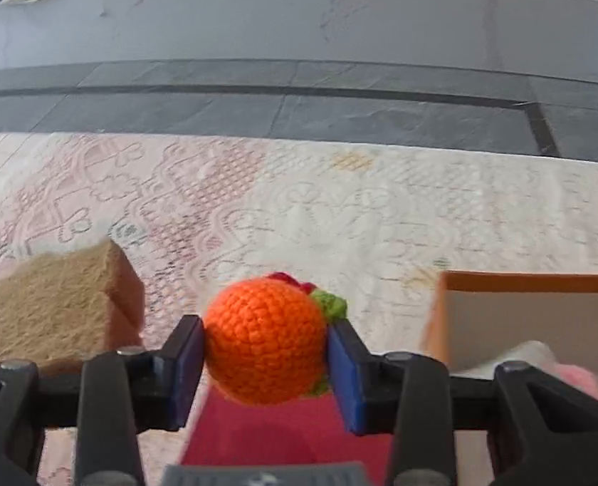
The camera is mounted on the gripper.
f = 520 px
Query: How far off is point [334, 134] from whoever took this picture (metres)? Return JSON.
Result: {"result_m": 1.44}
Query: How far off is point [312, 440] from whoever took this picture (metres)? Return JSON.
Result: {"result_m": 0.24}
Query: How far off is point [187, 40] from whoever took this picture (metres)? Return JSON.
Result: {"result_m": 1.79}
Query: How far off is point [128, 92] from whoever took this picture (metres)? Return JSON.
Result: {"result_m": 1.72}
